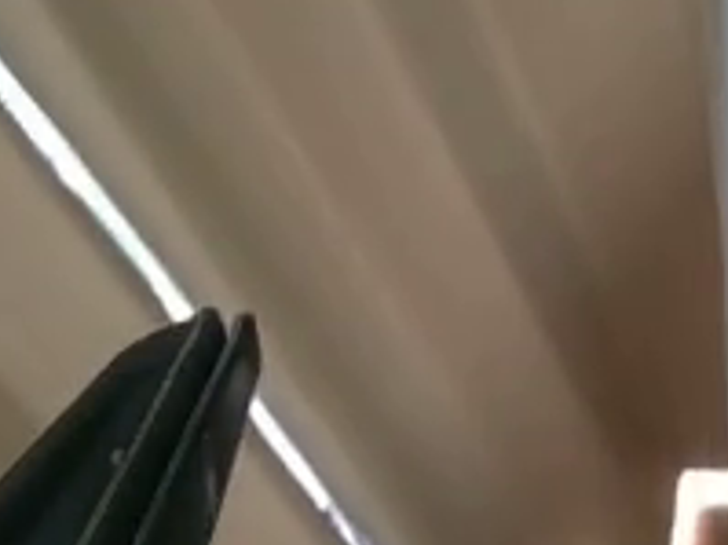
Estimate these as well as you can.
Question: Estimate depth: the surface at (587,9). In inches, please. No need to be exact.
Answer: It's 34 in away.

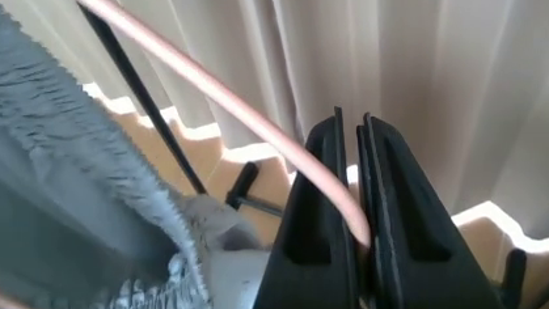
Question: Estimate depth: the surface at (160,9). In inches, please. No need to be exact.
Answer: It's 34 in away.

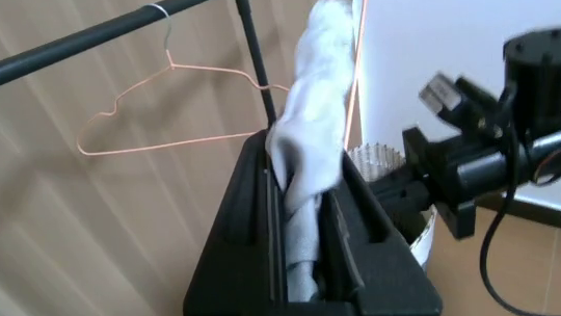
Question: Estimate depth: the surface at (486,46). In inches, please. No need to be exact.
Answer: It's 49 in away.

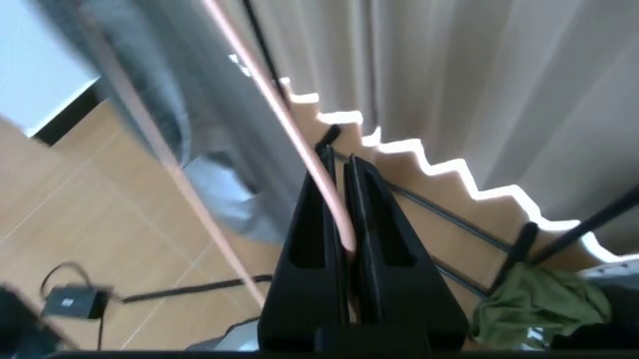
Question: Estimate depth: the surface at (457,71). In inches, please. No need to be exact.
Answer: It's 30 in away.

